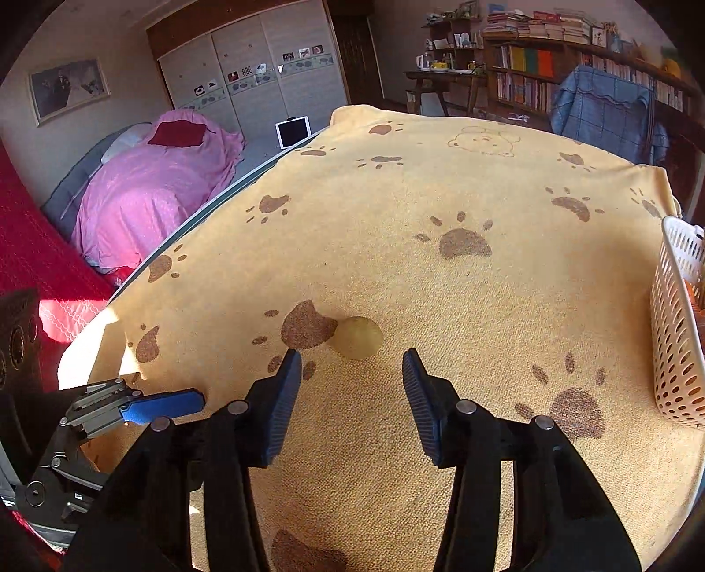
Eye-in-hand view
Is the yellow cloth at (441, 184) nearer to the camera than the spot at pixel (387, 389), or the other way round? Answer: the spot at pixel (387, 389)
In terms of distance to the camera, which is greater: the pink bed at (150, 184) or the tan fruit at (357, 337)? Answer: the pink bed
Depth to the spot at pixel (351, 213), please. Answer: about 27.0 centimetres
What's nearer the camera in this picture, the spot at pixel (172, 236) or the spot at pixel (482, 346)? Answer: the spot at pixel (482, 346)
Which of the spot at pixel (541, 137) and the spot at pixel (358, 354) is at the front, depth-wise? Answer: the spot at pixel (358, 354)
